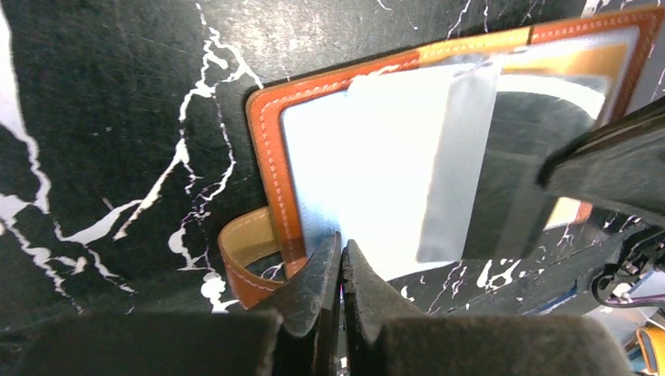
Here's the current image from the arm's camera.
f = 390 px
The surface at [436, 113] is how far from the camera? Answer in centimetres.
13.4 centimetres
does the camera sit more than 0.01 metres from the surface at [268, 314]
Yep
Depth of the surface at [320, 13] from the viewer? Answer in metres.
0.107 metres
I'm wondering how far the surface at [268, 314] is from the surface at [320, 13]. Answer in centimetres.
9.4 centimetres
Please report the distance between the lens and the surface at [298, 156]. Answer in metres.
0.123 metres
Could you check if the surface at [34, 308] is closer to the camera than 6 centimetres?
Nope
